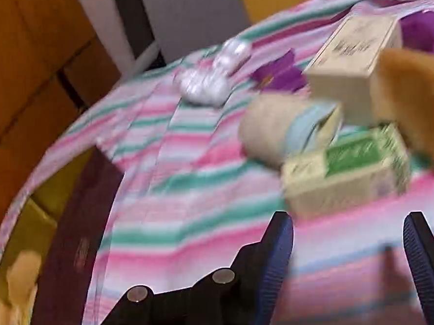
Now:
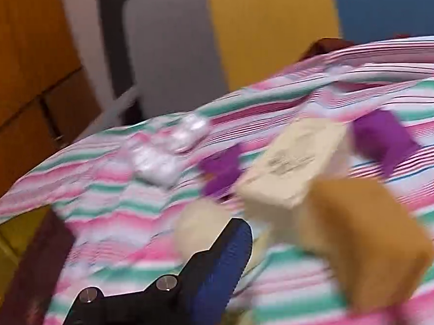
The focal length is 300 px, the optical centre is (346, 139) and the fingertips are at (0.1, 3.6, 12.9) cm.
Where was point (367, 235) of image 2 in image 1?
out of view
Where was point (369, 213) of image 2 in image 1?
out of view
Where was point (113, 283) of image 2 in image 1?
[175, 193]
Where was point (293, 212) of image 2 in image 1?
[368, 80]
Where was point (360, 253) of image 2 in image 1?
out of view
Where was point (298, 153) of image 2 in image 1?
[361, 39]
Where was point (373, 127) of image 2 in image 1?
[419, 22]
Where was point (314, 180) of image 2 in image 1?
[382, 53]
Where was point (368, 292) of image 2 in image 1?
out of view
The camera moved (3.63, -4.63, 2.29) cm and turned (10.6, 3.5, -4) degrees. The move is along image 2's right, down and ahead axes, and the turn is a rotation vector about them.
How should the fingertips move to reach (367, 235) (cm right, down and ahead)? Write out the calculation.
Same point in image 1: out of view, so can't triangulate
Estimated depth ≈ 14.2 cm
Right of the camera ≈ 1.0 cm
Down from the camera ≈ 4.8 cm
From the fingertips = (right, down, depth) - fingertips = (1.0, 4.8, 14.2) - (0.1, 3.6, 12.9) = (0.9, 1.2, 1.3) cm
Would the fingertips close on that exact spot? maybe
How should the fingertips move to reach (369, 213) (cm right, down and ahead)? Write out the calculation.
Same point in image 1: out of view, so can't triangulate
Estimated depth ≈ 15.3 cm
Right of the camera = (x - centre x) · depth / focal length = (369 - 346) · 15.3 / 300 = 1.2 cm
Down from the camera = (y - centre y) · depth / focal length = (213 - 139) · 15.3 / 300 = 3.8 cm
From the fingertips = (right, down, depth) - fingertips = (1.2, 3.8, 15.3) - (0.1, 3.6, 12.9) = (1.1, 0.2, 2.4) cm
Would the fingertips close on that exact spot? no
